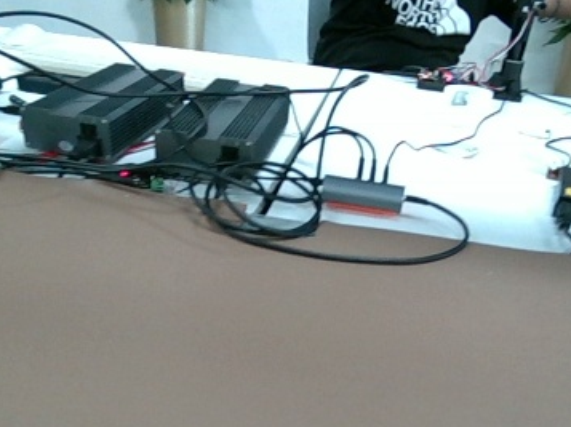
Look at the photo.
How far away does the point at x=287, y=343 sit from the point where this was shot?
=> approximately 48.9 cm
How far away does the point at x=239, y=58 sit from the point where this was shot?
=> approximately 131.5 cm
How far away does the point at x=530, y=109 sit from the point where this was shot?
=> approximately 113.5 cm
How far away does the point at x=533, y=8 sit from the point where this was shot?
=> approximately 114.0 cm
